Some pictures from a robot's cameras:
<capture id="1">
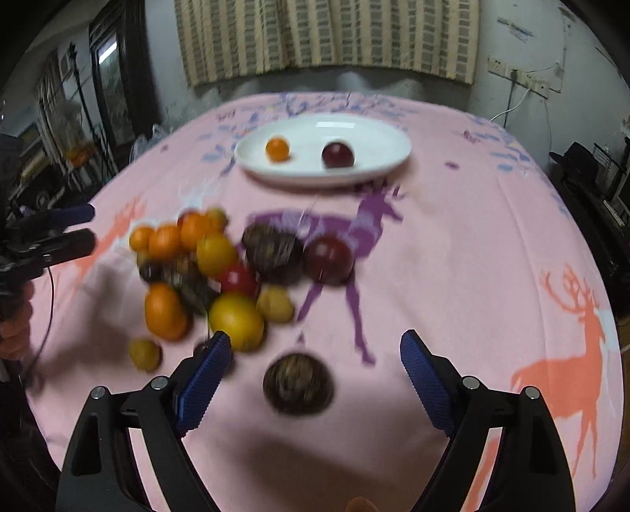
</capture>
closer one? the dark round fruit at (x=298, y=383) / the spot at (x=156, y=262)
The dark round fruit at (x=298, y=383).
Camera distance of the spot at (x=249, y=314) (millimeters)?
Approximately 149 millimetres.
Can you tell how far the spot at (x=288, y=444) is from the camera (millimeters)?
Approximately 119 millimetres.
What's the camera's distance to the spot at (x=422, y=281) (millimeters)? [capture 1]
Approximately 189 millimetres.
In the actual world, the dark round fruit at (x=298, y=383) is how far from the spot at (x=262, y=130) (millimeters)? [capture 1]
Approximately 398 millimetres.
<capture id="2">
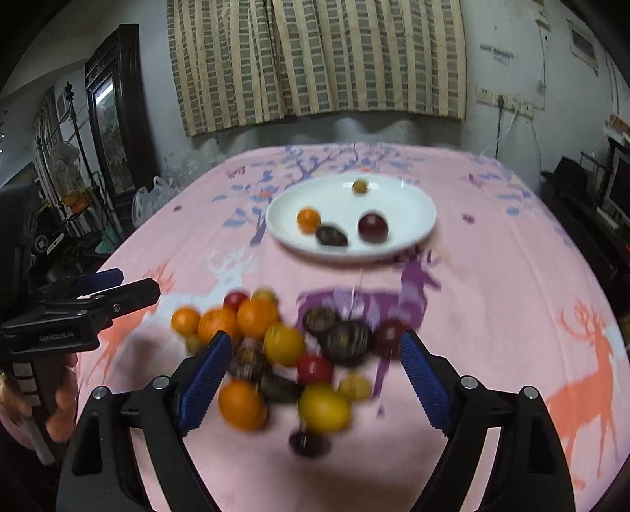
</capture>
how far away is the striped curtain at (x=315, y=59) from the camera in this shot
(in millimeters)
Approximately 712 millimetres.
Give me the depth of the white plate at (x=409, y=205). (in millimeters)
Approximately 369 millimetres.
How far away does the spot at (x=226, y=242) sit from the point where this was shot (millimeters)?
Approximately 374 millimetres.
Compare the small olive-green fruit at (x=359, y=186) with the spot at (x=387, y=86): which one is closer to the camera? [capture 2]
The small olive-green fruit at (x=359, y=186).
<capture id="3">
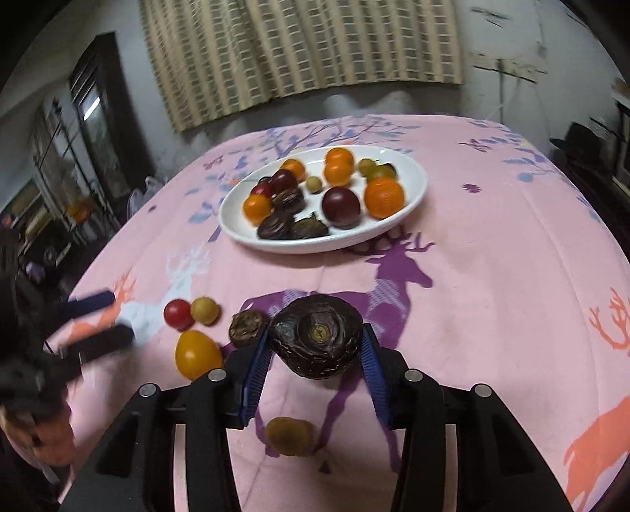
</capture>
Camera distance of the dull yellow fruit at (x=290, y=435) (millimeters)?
Approximately 110 millimetres.
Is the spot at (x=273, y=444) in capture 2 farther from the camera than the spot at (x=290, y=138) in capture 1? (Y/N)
N.
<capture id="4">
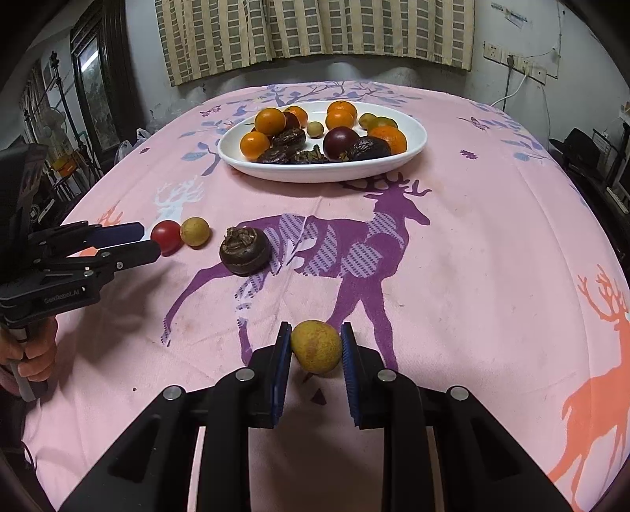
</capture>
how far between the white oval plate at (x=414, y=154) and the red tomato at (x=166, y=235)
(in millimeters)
Approximately 236 millimetres.
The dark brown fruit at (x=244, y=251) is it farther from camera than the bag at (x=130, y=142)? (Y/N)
N.
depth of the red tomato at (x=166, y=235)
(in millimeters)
Approximately 180 millimetres.
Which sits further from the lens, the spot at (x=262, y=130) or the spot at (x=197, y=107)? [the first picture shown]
The spot at (x=197, y=107).
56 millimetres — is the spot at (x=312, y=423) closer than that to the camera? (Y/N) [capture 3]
N.
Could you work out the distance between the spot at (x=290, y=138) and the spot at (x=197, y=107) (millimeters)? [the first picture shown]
Approximately 1136 millimetres.
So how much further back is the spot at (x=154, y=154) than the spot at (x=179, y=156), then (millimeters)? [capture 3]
Approximately 182 millimetres.
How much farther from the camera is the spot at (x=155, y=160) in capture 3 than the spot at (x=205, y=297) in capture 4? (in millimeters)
1132 millimetres.
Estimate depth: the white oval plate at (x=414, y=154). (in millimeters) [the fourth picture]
Approximately 198 millimetres.
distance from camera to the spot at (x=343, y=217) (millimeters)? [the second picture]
Approximately 380 millimetres.
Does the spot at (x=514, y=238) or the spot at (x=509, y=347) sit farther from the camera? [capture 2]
The spot at (x=514, y=238).
